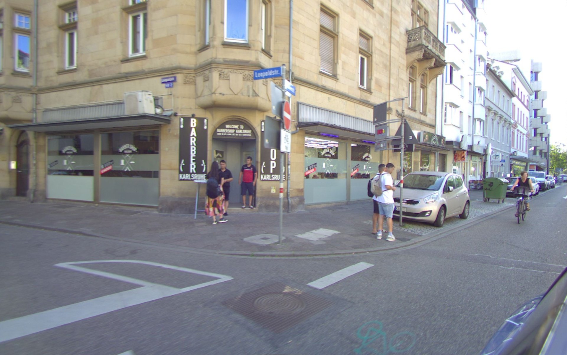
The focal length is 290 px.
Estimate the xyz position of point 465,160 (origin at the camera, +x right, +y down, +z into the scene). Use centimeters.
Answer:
(1406, -101, 2220)

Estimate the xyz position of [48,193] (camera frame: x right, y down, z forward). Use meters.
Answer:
(-9.68, 0.80, 12.29)

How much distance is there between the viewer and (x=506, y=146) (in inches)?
1435

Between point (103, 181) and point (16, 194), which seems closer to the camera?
point (103, 181)

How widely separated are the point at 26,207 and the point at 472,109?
30.4 meters

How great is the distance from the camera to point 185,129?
372 inches

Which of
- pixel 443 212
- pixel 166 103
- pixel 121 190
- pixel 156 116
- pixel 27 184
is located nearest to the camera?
pixel 443 212

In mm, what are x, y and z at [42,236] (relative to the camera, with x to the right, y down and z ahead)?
(-5568, 1416, 6892)

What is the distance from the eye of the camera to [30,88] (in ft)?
40.2

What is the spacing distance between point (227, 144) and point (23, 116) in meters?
8.74

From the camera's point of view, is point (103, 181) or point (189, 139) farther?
point (103, 181)

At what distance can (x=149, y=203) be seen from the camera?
999 centimetres

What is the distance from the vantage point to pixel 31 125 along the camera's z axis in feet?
35.9

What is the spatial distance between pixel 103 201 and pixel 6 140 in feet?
22.2

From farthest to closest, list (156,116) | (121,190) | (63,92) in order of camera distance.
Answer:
(63,92), (121,190), (156,116)

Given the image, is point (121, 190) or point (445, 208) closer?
point (445, 208)

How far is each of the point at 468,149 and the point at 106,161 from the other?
23517 mm

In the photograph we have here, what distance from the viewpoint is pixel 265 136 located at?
5.62 metres

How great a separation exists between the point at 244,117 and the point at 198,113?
1476 millimetres

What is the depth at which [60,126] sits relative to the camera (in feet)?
35.3

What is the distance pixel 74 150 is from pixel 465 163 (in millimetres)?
27306

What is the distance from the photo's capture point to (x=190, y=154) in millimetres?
9507

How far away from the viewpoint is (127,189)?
10470 mm
